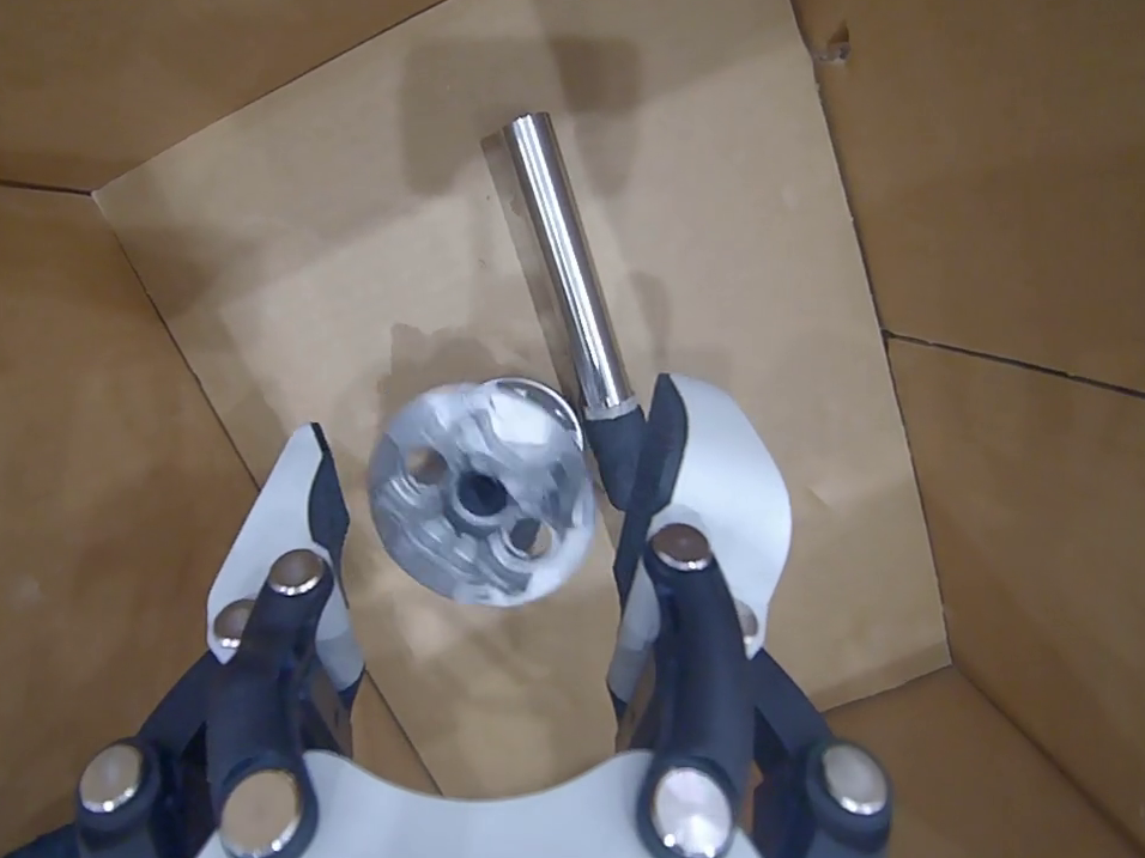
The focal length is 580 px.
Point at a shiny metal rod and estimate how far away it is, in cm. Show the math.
Position in the image: (531, 137)
Edges: (522, 117), (612, 417)
Size in pixels = sqrt((612 - 522)^2 + (417 - 117)^2) = 313 px
Physical size: about 9.2 cm
Distance from the camera = focal length * physical size / size in pixels = 580 * 9.2 / 313 = 17.0 cm
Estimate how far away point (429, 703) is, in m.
0.233
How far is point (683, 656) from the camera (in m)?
0.071
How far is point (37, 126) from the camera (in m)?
0.126
